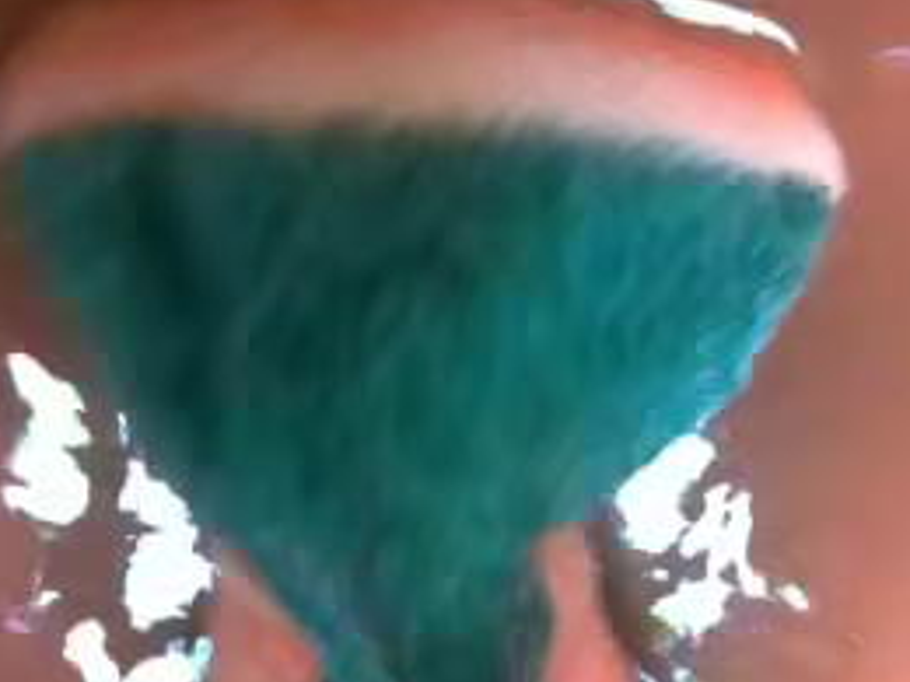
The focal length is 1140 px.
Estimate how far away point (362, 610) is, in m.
0.09
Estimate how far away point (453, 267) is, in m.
0.09
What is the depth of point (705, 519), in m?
0.10
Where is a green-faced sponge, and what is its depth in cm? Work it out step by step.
Pixel: (400, 337)
Opposite edges: (23, 45), (670, 443)
Span in the image = √((670 - 23)² + (443 - 45)²) = 760 px
True span ≈ 5.9 cm
Depth = focal length · true span / span in the image = 1140 · 5.9 / 760 = 8.8 cm
